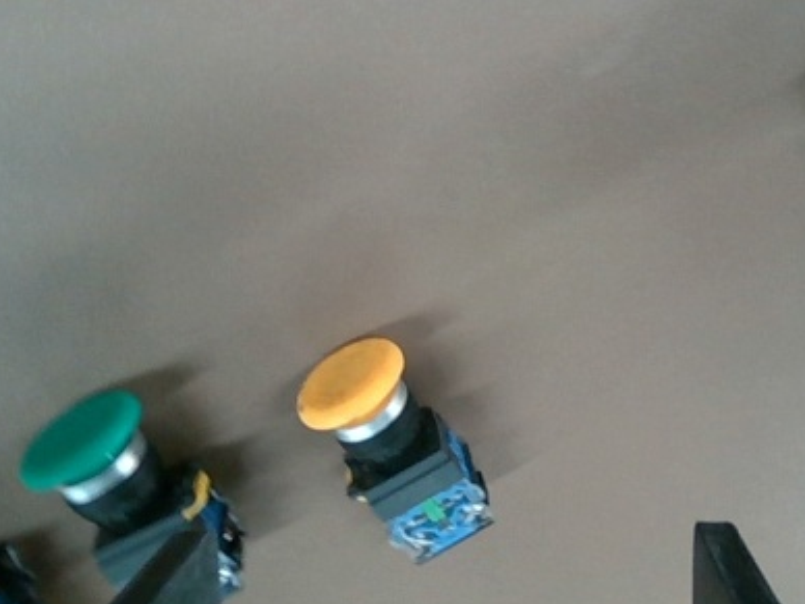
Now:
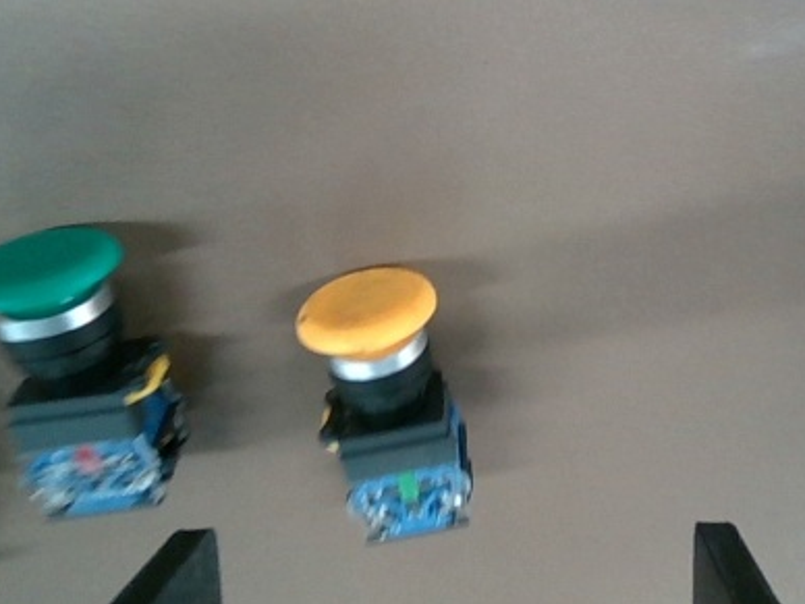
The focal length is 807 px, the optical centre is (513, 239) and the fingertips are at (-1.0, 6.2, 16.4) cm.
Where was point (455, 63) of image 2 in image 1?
[353, 164]
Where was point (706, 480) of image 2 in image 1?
[685, 420]
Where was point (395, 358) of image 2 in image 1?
[385, 412]
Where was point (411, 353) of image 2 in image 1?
[397, 404]
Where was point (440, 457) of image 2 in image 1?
[450, 478]
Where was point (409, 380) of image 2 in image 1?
[404, 426]
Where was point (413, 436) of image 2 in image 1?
[422, 469]
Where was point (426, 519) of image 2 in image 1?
[458, 530]
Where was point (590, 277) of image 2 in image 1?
[524, 292]
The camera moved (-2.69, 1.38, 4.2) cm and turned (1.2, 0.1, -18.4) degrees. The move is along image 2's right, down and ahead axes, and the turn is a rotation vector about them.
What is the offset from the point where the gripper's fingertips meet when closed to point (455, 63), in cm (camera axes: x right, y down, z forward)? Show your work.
Match in image 1: (353, 164)
Lens distortion: small
Corrected for the turn = (353, 164) rotated by (-1.2, -0.1, 18.4) degrees = (381, 134)
Parallax in x = 381 − 455 = -74 px
Pixels from centre = 381 − 513 = -132 px
Depth = (focal length × move right − pixels from centre × move ahead) / parallax = (807 × (-2.69) − (-132) × 4.2) / (-74) = (-2170.83 − (-554.4)) / (-74) = -1616.43 / (-74) = 21.8 cm
Right of the camera = (x − centre x) × depth / focal length = (455 − 513) × 21.8 / 807 = -1.6 cm
Down from the camera = (y − centre y) × depth / focal length = (63 − 239) × 21.8 / 807 = -4.8 cm
Offset = (right, down, depth) − fingertips = (-1.6, -4.8, 21.8) − (-1.0, 6.2, 16.4) = (-0.6, -11.0, 5.4) cm
Would the fingertips close on that exact spot? no
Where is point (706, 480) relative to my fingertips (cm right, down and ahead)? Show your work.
Match in image 1: (685, 420)
Lens distortion: small
Corrected for the turn = (685, 420) rotated by (-1.2, -0.1, 18.4) degrees = (616, 483)
Parallax in x = 616 − 706 = -90 px
Pixels from centre = 616 − 513 = 103 px
Depth = (focal length × move right − pixels from centre × move ahead) / parallax = (807 × (-2.69) − 103 × 4.2) / (-90) = (-2170.83 − 432.6) / (-90) = -2603.43 / (-90) = 28.9 cm
Right of the camera = (x − centre x) × depth / focal length = (706 − 513) × 28.9 / 807 = 6.9 cm
Down from the camera = (y − centre y) × depth / focal length = (480 − 239) × 28.9 / 807 = 8.6 cm
Offset = (right, down, depth) − fingertips = (6.9, 8.6, 28.9) − (-1.0, 6.2, 16.4) = (7.9, 2.4, 12.5) cm
Would the fingertips close on that exact spot? no
